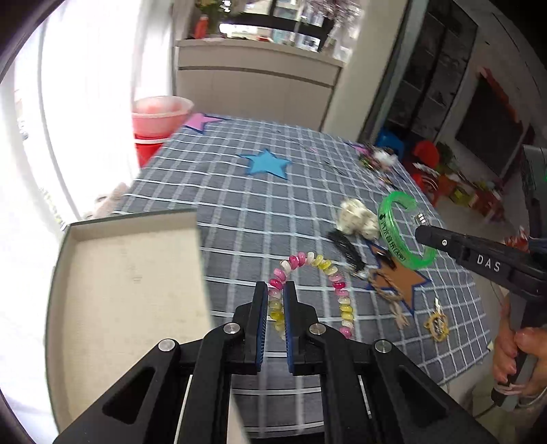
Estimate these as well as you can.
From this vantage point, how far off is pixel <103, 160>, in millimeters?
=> about 648 millimeters
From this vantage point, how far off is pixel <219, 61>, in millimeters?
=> about 1060 millimeters
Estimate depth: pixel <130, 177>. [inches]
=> about 33.8 inches
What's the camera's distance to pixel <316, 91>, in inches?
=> about 50.3 inches
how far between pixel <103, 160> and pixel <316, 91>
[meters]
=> about 1.419 meters
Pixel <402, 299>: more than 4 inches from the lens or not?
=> yes
